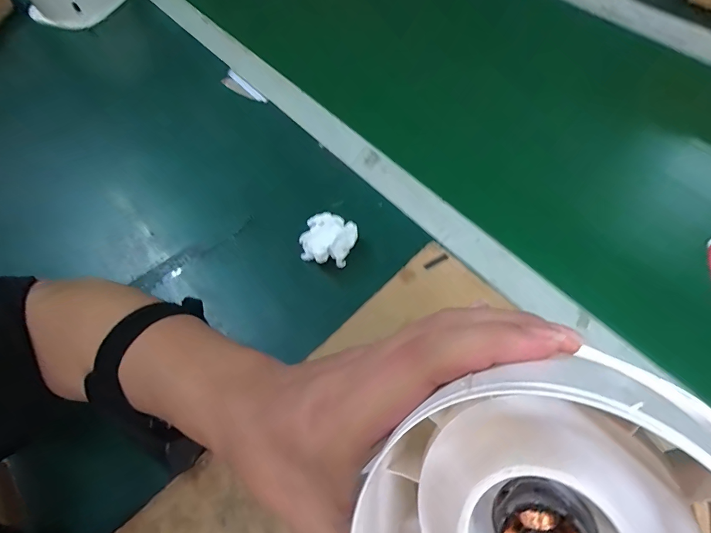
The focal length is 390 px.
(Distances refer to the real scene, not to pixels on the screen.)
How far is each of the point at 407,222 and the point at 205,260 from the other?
0.690 ft

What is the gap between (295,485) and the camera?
0.168 metres

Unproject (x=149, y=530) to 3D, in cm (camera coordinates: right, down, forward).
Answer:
(-14.6, 18.8, 27.7)

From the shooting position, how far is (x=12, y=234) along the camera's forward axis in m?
0.591

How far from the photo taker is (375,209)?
0.414m

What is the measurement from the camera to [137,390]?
226 millimetres

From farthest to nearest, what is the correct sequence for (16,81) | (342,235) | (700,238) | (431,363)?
(16,81)
(700,238)
(342,235)
(431,363)

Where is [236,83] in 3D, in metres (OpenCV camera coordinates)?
(-0.161, -0.247, 0.523)

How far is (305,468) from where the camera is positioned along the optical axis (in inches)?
6.31

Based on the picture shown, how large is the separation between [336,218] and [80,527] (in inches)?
12.60

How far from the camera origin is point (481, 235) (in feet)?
1.247

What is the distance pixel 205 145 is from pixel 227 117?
0.317 feet

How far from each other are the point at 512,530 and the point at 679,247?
2.150ft

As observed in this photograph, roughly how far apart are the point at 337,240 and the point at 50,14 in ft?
2.514

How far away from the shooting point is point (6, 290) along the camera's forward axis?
26.0 cm

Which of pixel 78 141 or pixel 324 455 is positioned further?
pixel 78 141

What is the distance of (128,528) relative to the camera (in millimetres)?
279

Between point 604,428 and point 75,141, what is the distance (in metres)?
0.768

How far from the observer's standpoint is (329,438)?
14.7 centimetres

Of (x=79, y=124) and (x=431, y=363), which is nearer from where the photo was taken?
(x=431, y=363)

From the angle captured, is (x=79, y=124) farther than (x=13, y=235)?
Yes

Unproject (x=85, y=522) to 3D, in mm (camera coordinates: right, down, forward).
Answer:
(-207, 197, 299)

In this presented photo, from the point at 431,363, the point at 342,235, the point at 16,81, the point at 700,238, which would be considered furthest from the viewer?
the point at 16,81
